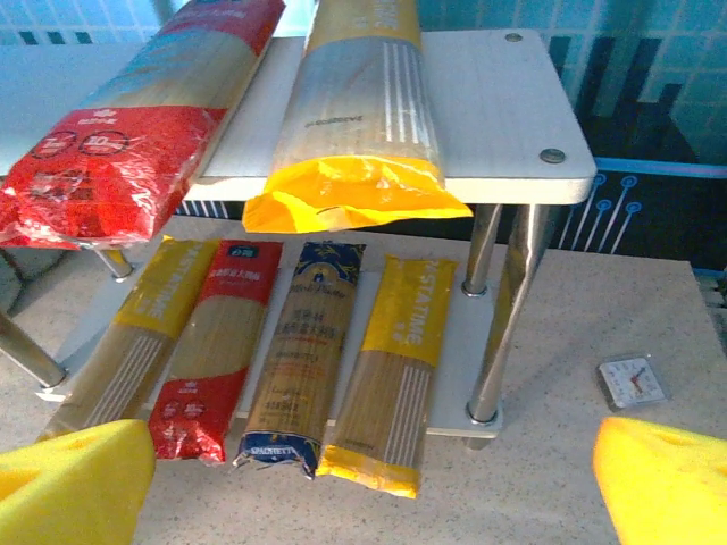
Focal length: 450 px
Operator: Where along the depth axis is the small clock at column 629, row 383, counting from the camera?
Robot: Measured from the camera, the small clock at column 629, row 383 is 488mm away.
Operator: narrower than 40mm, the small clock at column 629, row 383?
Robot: nope
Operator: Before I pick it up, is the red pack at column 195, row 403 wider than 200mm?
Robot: nope
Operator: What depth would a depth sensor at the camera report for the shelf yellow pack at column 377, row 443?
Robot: Seen from the camera, the shelf yellow pack at column 377, row 443 lies at a depth of 393mm.
